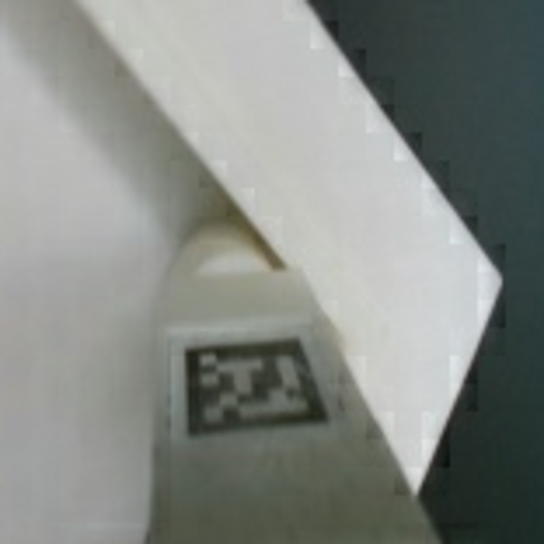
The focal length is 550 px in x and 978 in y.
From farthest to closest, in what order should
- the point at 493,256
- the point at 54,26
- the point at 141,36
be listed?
1. the point at 493,256
2. the point at 54,26
3. the point at 141,36

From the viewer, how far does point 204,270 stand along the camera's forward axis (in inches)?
4.99

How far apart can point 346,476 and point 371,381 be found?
0.057 m

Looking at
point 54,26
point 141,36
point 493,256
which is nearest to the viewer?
point 141,36

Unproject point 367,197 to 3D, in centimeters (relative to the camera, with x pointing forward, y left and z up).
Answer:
(12.2, -2.1, 0.9)

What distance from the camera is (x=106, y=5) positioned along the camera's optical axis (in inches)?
4.19

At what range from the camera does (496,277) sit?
13.0cm

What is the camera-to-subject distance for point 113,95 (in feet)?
0.439

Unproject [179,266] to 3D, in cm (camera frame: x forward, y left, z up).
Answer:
(13.4, 2.3, 0.1)

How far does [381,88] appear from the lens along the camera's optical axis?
0.487 ft

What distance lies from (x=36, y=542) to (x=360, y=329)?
9.1 cm

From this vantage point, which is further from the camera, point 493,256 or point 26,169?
point 493,256

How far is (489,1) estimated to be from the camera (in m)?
0.151

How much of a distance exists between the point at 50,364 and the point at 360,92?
0.086 metres

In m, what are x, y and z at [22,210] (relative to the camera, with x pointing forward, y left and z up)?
(0.133, 0.062, 0.009)

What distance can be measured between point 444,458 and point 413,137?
0.054 meters

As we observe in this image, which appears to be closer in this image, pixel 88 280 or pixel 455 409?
pixel 88 280

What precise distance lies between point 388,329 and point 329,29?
47 mm

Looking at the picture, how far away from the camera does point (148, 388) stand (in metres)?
0.144

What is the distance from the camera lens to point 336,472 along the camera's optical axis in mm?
71

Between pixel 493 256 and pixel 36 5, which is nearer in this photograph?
pixel 36 5

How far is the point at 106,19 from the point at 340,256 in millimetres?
56

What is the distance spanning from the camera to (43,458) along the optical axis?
0.462ft
